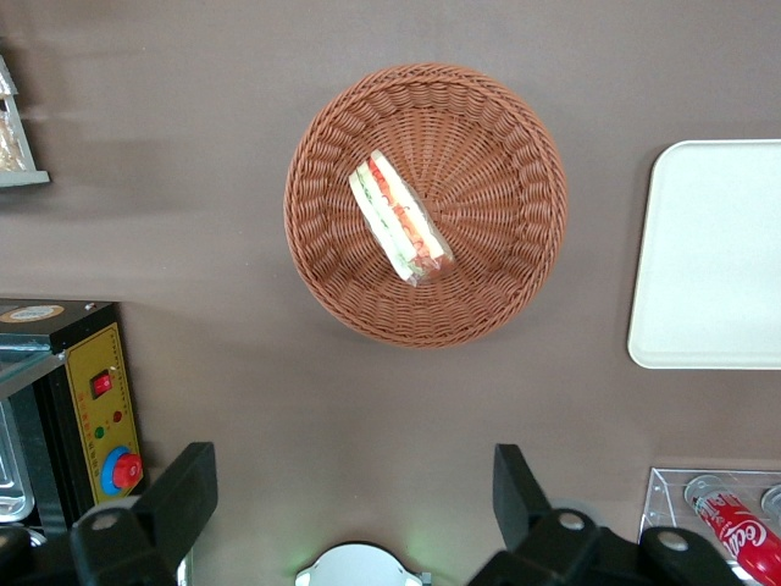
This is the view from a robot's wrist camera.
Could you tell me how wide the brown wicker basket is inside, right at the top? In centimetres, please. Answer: 27.5 cm.
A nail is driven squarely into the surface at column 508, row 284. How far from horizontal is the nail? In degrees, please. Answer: 33°.
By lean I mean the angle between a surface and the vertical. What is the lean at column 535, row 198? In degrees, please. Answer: 28°.
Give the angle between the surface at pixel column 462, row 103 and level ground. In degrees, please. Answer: 63°.
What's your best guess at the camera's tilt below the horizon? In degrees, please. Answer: 73°.
